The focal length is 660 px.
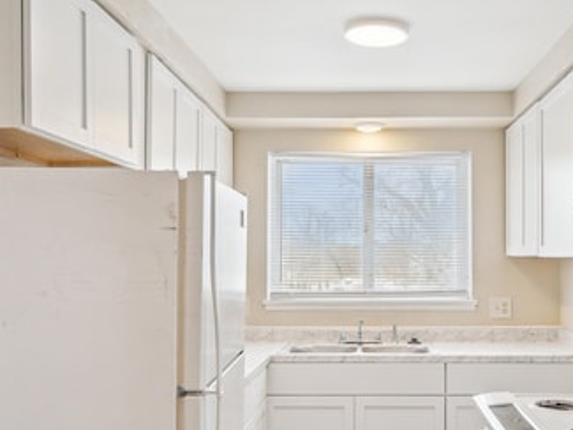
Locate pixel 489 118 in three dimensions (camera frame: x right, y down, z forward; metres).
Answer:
(1.12, -0.53, 3.59)

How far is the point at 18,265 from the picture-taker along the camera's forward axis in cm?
152

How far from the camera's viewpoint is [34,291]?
1.51 m

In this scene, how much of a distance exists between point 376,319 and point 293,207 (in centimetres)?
84

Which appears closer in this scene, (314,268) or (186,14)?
(186,14)

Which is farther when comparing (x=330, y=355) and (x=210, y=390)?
(x=330, y=355)

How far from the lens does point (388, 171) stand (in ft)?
13.0

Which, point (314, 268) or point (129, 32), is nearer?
point (129, 32)

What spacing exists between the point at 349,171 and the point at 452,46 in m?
1.26

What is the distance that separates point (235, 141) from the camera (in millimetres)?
4032

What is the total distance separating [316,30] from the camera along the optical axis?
2.76m

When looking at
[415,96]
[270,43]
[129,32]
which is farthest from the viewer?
[415,96]

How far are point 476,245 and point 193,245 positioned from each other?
268 centimetres

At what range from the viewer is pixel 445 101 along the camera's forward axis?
3574 mm

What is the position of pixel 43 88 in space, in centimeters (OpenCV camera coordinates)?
(-61, -32, 181)

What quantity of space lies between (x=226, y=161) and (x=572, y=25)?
199cm

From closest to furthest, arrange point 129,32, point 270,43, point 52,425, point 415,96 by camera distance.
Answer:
point 52,425, point 129,32, point 270,43, point 415,96

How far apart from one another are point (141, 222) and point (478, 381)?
216 centimetres

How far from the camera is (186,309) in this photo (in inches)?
58.7

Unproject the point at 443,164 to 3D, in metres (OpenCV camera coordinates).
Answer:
(0.95, -0.30, 3.92)

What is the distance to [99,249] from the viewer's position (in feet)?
4.92

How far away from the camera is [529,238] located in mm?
3189

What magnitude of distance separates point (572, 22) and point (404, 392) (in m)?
1.80
